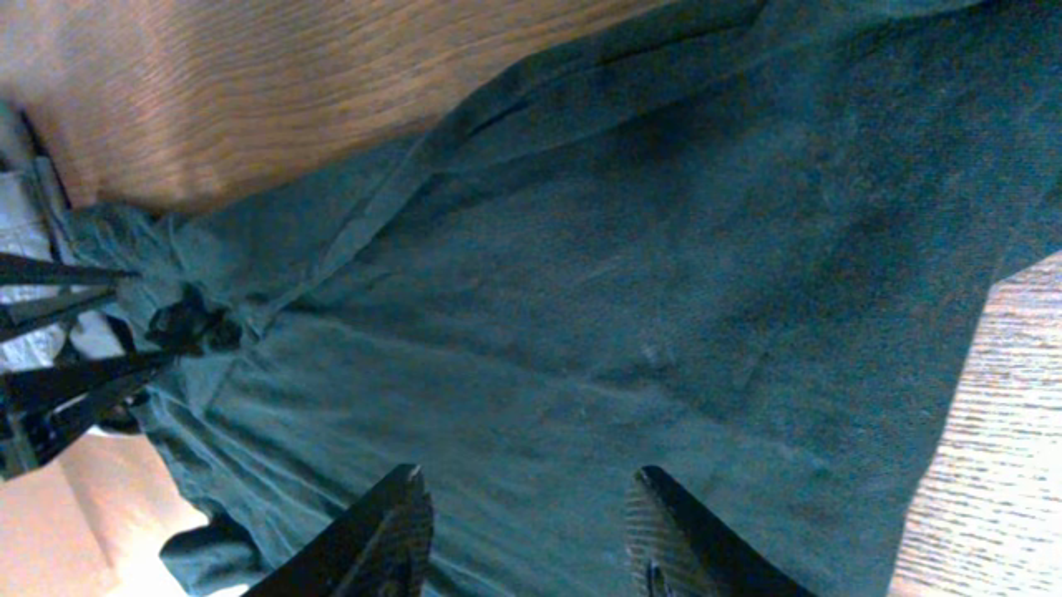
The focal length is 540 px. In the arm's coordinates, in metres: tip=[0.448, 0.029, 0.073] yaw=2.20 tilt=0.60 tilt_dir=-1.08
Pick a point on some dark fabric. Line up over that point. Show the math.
Dark fabric: at (657, 272)
Spot straight below the gripper: (680, 338)
Gap right in the picture: about -0.009 m
Gap up in the picture: about 0.019 m
Picture right, in the arm's axes = (cos(yaw), sin(yaw)) = (cos(2.20), sin(2.20)) = (-0.589, 0.808)
Picture up, in the arm's axes = (-sin(yaw), cos(yaw)) = (-0.808, -0.589)
Move = gap right * picture right + gap up * picture up = -0.009 * (-0.589, 0.808) + 0.019 * (-0.808, -0.589) = (-0.010, -0.018) m
Goal = tip + move = (0.448, 0.029) + (-0.010, -0.018) = (0.438, 0.011) m
Length of the move = sqrt((-0.010)^2 + (-0.018)^2) = 0.021 m
Lined up before the move (within 0.02 m)? 0.021 >= 0.02, so no
